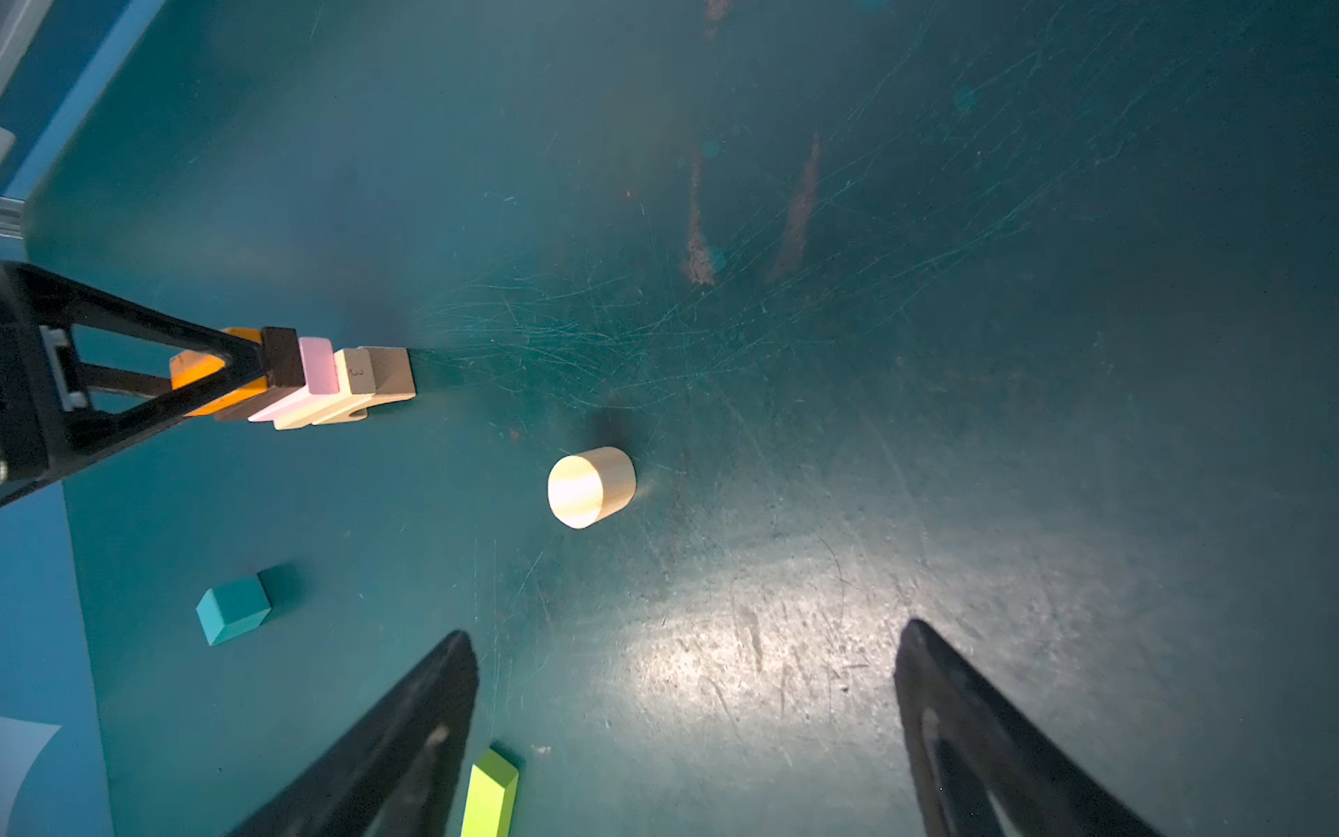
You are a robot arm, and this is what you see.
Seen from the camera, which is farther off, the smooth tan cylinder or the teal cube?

The teal cube, it's more distant.

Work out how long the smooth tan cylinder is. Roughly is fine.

Roughly 41 mm at its longest.

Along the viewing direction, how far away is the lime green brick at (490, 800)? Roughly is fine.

It's roughly 261 mm from the lens.

